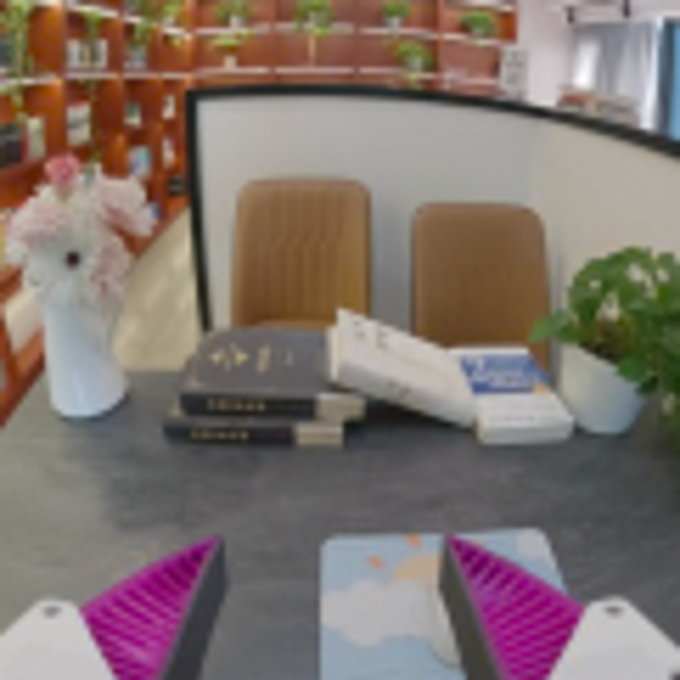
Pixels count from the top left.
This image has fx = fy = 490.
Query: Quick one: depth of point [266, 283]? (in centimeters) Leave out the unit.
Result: 147.5
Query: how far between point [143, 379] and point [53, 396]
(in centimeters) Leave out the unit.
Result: 15.2
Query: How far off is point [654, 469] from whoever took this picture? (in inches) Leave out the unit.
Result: 23.0
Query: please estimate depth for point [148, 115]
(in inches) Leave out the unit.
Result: 141.2
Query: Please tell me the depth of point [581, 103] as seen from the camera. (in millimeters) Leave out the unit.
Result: 1162
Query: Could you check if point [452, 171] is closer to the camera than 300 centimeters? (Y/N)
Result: Y
